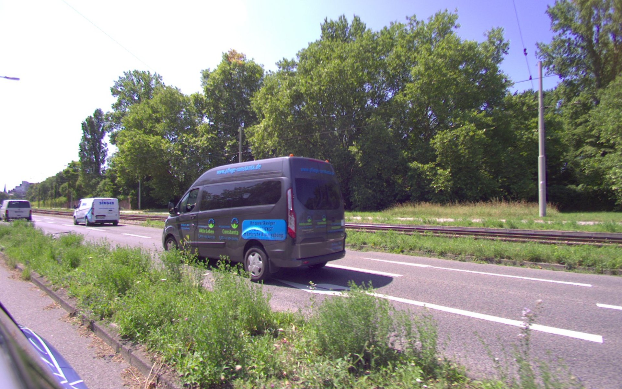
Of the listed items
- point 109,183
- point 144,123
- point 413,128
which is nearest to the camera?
point 413,128

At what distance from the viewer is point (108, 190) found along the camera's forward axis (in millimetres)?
62190

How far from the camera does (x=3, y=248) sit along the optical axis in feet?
31.2

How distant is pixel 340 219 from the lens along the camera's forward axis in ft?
16.8

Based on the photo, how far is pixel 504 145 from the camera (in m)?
35.1

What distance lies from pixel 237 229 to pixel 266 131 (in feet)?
107

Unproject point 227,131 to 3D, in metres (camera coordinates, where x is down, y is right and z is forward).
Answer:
(-9.36, -12.25, 50.62)

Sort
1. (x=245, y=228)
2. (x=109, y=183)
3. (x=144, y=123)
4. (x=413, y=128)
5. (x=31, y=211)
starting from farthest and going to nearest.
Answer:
(x=109, y=183) > (x=144, y=123) > (x=413, y=128) > (x=31, y=211) > (x=245, y=228)

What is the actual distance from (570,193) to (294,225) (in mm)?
42681

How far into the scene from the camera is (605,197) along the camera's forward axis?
34946 millimetres

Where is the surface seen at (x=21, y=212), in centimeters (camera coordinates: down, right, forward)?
(160, -2430, 2757)

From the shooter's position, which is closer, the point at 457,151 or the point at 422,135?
the point at 457,151

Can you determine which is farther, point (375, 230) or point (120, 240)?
point (120, 240)

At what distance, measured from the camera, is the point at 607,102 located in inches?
1324

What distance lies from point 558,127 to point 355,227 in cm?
3967

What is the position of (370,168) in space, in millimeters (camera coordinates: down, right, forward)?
(-442, 1165, 5829)

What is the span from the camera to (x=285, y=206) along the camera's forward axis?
571 centimetres

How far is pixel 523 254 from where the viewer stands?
27.5 feet

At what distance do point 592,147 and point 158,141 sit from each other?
56005 mm

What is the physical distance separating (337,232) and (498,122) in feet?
119

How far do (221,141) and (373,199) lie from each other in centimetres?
4802

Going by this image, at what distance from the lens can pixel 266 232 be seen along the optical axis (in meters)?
5.81

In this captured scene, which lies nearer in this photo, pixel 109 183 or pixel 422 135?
pixel 422 135
